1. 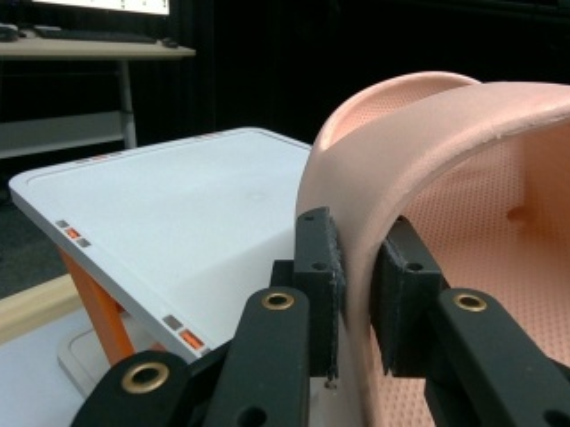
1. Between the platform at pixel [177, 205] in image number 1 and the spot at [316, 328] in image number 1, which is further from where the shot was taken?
platform at pixel [177, 205] in image number 1
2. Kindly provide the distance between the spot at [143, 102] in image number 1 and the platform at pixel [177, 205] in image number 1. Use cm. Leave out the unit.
220.5
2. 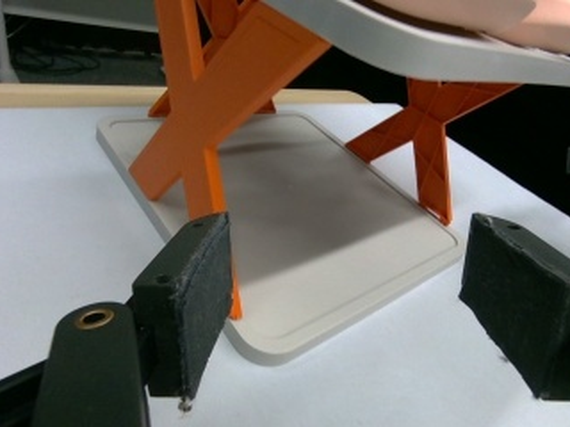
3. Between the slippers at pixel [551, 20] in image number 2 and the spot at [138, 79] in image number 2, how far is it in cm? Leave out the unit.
211.3
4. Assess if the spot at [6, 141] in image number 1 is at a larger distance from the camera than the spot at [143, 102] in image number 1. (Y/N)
N
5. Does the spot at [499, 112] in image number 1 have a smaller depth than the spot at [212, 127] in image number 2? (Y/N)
Y
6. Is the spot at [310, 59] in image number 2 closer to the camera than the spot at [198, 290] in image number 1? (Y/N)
Y
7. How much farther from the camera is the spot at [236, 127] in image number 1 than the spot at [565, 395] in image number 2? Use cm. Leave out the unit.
163.5
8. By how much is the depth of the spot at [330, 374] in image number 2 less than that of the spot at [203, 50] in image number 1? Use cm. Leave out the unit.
163.3
